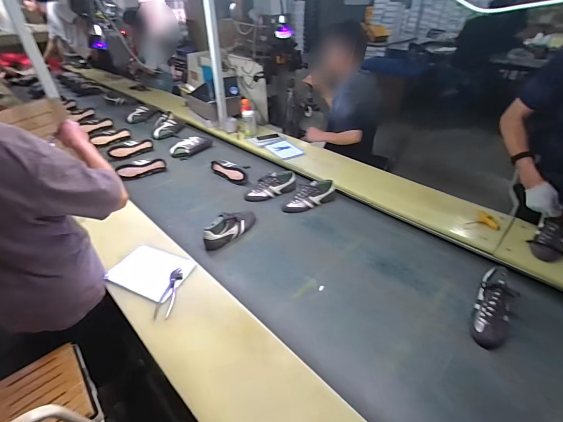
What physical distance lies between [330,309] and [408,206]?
669 millimetres

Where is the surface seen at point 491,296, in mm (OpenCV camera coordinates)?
(643, 260, 935)

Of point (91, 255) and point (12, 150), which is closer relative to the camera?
point (12, 150)

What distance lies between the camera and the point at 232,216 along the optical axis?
1283 millimetres

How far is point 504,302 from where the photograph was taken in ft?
3.032

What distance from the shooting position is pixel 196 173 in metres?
1.853

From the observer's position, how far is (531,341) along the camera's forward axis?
3.261 ft

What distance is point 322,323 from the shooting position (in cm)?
103.2

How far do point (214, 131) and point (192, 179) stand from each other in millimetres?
611

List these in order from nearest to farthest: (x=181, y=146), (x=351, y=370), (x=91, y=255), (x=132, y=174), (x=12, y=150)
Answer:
(x=12, y=150) < (x=351, y=370) < (x=91, y=255) < (x=132, y=174) < (x=181, y=146)

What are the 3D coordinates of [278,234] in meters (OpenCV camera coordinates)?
(-0.012, 0.100, 1.323)

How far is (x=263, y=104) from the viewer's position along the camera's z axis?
8.259 ft

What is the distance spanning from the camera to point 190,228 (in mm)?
1353

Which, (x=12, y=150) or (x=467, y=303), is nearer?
(x=12, y=150)

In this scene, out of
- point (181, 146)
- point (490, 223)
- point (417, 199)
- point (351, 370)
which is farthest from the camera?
point (181, 146)

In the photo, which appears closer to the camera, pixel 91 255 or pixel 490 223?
pixel 91 255

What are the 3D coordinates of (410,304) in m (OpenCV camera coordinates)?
(0.419, 0.304, 0.997)

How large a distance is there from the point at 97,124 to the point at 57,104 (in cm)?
111.2

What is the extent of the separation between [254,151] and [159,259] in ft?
3.471

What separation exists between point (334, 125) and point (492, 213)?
953 millimetres

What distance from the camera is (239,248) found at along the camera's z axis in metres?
1.257

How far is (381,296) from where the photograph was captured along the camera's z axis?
105.4cm

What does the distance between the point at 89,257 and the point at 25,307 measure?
0.213m
